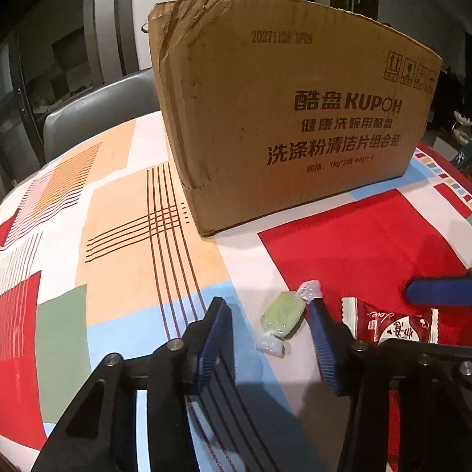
**Question:** If I crop a thin strip at a time from the left side, which of the pale green candy at pixel (279,320) or the red packet at pixel (371,325) stays in the picture longer?
A: the pale green candy B: the red packet
**Answer:** B

**Question:** Asked to hand over the left-hand one of the two as seen in the picture, which would you give, the red packet at pixel (371,325) or the pale green candy at pixel (279,320)?
A: the red packet B: the pale green candy
**Answer:** B

